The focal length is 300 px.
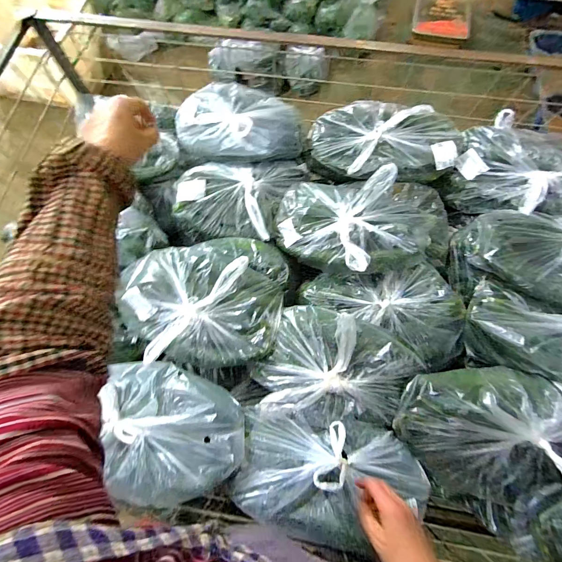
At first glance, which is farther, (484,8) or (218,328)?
(484,8)

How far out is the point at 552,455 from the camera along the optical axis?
472 millimetres

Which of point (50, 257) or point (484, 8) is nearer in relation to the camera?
point (50, 257)

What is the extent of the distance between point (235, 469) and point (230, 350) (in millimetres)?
193

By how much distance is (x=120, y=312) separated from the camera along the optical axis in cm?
68.0

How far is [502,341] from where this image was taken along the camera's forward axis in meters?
0.581

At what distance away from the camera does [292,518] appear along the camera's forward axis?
18.81 inches

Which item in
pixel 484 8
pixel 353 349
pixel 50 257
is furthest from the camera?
pixel 484 8

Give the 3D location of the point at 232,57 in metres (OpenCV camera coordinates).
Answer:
(-0.280, -1.285, 1.661)

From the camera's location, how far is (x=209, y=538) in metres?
0.223

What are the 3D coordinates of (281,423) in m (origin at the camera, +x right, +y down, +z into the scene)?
(0.000, 0.256, 0.553)

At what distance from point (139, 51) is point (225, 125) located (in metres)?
1.586

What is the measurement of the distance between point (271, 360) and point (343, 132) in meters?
0.652

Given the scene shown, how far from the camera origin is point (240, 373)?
2.137ft

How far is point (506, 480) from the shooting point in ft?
1.763

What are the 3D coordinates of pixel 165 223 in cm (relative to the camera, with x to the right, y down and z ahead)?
(-37.0, -18.4, 93.7)

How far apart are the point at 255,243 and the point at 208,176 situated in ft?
0.688

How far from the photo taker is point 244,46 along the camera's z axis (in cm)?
149.1

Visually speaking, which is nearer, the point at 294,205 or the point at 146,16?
the point at 294,205

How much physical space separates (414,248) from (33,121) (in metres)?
1.034

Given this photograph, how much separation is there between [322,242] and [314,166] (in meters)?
0.310

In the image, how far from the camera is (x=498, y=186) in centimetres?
74.7

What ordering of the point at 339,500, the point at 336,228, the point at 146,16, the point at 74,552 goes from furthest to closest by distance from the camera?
the point at 146,16 → the point at 336,228 → the point at 339,500 → the point at 74,552
